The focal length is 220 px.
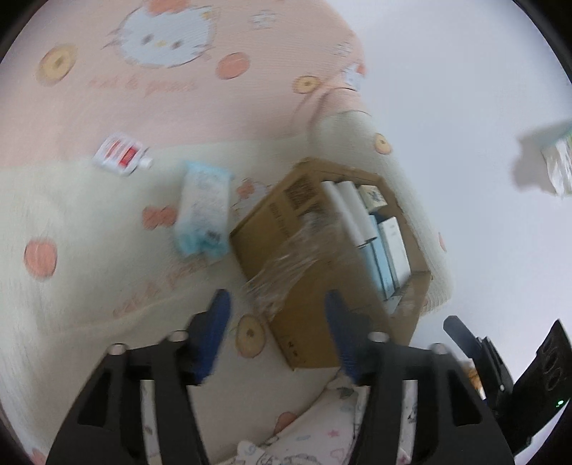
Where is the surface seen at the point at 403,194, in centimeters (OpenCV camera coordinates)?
(27.6, -10.1, 44.1)

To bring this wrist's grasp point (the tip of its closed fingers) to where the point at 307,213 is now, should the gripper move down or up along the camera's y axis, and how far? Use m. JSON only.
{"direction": "up", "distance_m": 0.063}

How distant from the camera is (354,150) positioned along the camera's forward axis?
470mm

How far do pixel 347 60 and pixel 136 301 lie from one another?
0.717m

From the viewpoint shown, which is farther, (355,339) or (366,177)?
(366,177)

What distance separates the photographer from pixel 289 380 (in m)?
0.317

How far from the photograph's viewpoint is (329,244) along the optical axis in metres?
0.234

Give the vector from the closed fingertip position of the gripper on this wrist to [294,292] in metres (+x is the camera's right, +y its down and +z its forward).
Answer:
(0.016, 0.035, 0.148)

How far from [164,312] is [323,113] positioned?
1.799ft

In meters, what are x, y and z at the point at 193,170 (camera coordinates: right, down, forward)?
(-0.147, -0.113, 0.332)

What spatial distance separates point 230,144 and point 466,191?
618 mm

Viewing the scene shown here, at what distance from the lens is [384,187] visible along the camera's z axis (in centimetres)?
44.7

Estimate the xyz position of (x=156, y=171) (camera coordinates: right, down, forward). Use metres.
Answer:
(-0.215, -0.114, 0.322)

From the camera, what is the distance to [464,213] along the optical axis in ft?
1.414

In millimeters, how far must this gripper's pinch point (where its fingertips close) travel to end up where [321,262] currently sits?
122

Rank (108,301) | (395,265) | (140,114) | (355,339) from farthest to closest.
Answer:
1. (395,265)
2. (140,114)
3. (108,301)
4. (355,339)

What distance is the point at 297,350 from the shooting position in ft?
0.985

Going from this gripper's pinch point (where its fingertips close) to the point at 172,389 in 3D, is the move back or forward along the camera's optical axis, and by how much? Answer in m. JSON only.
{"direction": "back", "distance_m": 0.078}

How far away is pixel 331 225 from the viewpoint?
230 millimetres

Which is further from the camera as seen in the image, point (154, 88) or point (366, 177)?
point (366, 177)

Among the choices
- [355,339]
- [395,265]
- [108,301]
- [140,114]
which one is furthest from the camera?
[395,265]

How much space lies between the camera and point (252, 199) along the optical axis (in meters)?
0.439

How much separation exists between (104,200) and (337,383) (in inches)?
19.97

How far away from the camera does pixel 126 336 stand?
203 mm

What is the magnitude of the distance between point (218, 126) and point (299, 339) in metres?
0.443

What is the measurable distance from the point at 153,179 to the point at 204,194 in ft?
0.332

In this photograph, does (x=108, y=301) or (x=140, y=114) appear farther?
(x=140, y=114)
